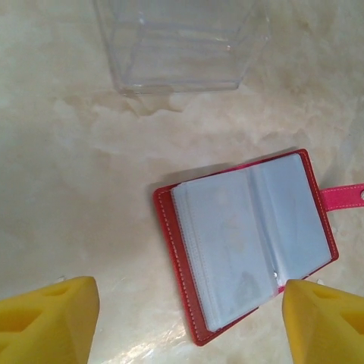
* **depth at pixel (115, 150) (cm):** 18.6
* **the wallet at (254, 242) depth estimate (cm):** 21.3
* **pixel (317, 235) depth value (cm):** 25.1
* **d(pixel (39, 240), the wallet at (254, 242)) (cm):** 13.9
* **pixel (303, 237) depth from viewpoint (cm):** 24.2
* **farther from camera (pixel (199, 335) vs pixel (347, 324)):** pixel (199, 335)
* **nearest pick (pixel (251, 131), pixel (39, 240)):** pixel (39, 240)
